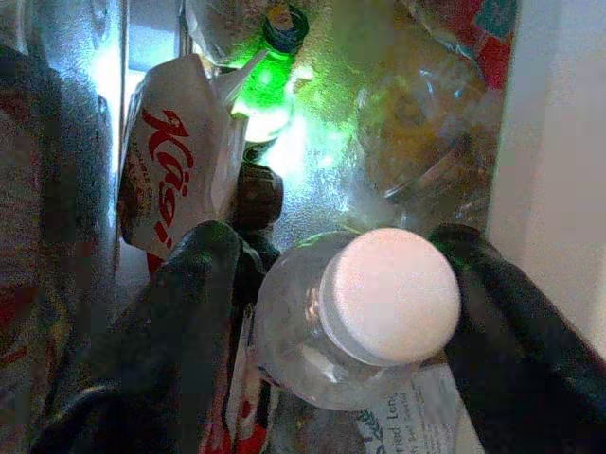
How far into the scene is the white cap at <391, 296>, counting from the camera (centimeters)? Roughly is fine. 7 centimeters
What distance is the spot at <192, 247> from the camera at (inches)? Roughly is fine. 3 inches
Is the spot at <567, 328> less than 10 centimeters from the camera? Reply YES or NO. YES
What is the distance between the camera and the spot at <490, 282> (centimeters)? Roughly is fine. 8 centimeters
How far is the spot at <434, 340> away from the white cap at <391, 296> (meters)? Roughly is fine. 0.01 meters
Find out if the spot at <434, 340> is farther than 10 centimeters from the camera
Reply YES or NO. NO
